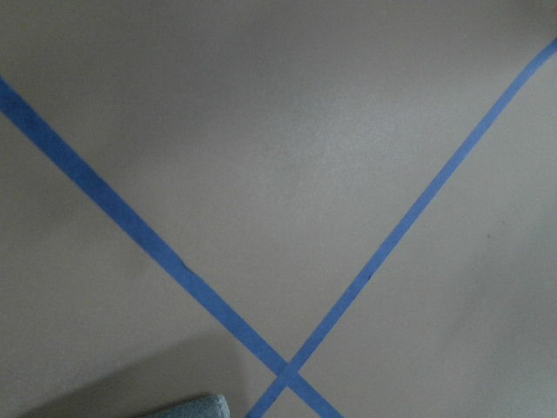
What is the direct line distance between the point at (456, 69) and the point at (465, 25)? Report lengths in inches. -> Straight line: 1.3 inches.
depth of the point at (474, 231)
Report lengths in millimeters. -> Approximately 354 millimeters.
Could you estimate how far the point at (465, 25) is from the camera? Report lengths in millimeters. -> That's 321 millimeters.
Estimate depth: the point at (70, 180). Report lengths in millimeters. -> 211 millimeters, roughly.
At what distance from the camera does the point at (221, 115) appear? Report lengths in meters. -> It's 0.243 meters away.
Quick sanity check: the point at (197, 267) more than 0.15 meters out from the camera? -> Yes
